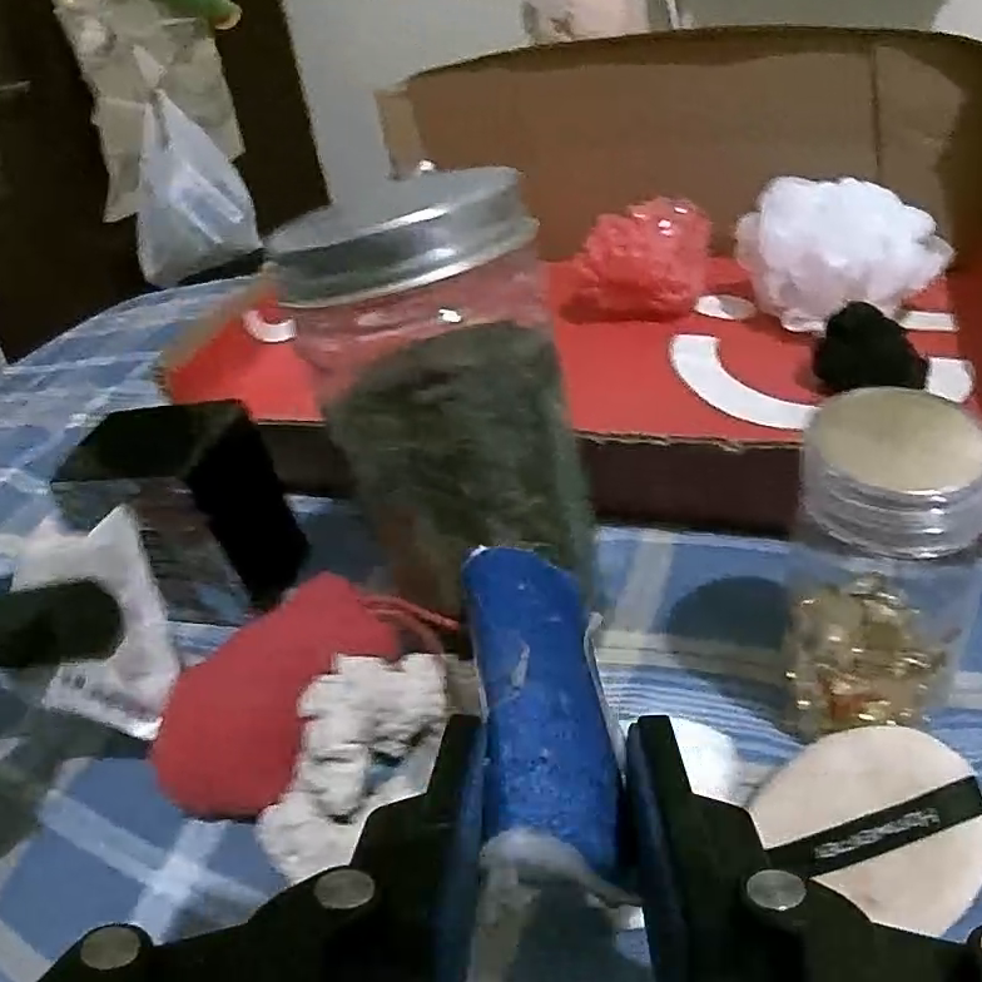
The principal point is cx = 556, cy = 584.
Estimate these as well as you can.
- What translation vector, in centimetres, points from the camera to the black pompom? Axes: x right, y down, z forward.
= (12.0, -7.4, 27.7)
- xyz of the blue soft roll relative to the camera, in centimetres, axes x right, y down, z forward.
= (0.1, 3.3, 10.6)
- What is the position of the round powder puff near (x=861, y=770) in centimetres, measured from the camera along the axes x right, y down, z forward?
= (6.6, 4.9, 15.1)
